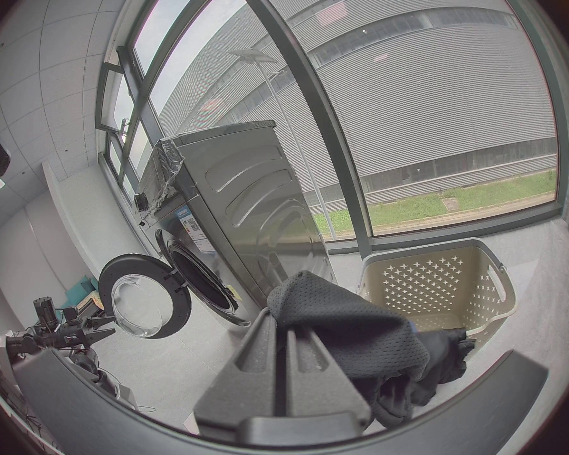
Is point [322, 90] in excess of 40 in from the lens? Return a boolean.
false

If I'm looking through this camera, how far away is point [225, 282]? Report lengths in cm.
37.2 cm

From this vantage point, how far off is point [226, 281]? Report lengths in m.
0.365 m

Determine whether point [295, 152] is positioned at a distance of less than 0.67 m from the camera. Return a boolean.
false

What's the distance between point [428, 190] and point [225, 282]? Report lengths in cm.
100.8 cm

